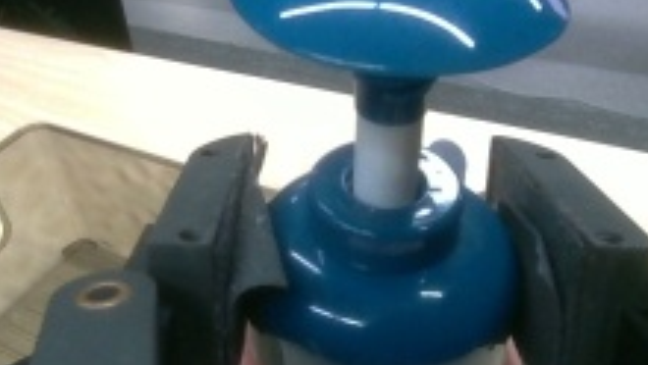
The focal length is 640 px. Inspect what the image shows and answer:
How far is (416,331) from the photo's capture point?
0.068 metres

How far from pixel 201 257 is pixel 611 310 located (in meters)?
0.045

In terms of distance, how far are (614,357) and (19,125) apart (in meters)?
0.449

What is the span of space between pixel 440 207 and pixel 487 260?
10 millimetres

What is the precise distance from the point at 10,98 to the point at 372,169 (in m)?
0.474

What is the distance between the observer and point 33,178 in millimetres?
305

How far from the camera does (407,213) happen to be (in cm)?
6.8

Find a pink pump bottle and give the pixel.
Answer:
(381,275)

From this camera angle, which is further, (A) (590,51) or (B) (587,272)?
(A) (590,51)

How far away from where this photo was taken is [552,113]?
1.509 m

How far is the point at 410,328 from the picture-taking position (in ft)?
0.224

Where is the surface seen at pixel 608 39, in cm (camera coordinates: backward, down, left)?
(-174.6, -39.3, -78.1)

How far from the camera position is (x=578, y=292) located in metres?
0.072

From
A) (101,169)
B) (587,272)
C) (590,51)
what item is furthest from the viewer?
(590,51)

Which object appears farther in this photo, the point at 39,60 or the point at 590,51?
the point at 590,51

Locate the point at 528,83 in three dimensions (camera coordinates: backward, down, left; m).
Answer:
(-1.607, -0.250, -0.515)

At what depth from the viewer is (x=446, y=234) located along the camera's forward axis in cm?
7.0

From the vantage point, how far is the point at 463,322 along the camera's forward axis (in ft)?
0.230
